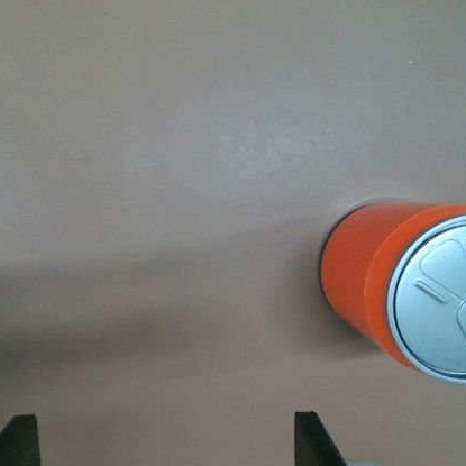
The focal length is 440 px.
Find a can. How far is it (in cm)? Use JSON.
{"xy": [444, 284], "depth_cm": 40.9}
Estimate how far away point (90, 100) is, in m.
0.576
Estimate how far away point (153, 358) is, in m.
0.634
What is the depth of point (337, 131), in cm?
57.8
